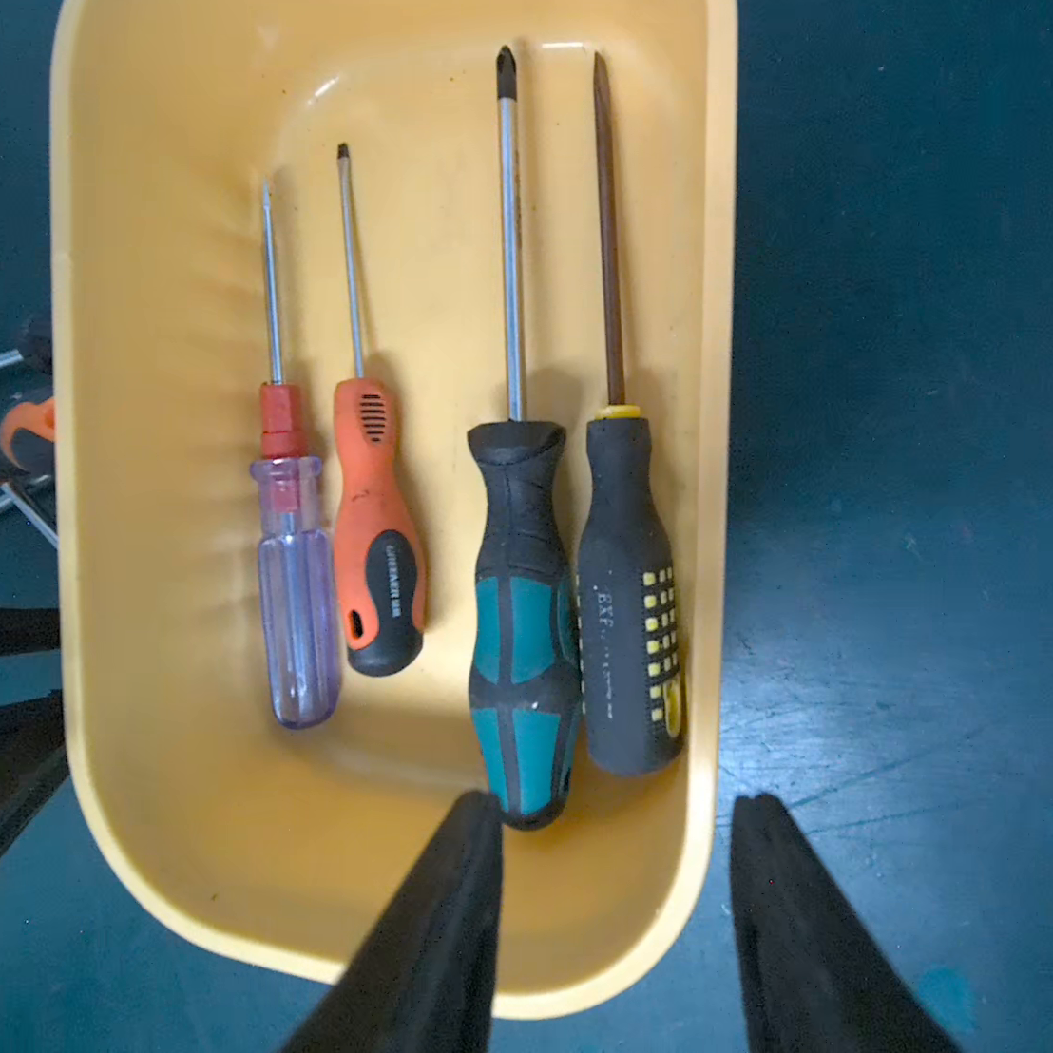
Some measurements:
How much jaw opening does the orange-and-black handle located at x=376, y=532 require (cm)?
2.4

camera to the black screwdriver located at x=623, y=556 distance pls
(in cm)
17.9

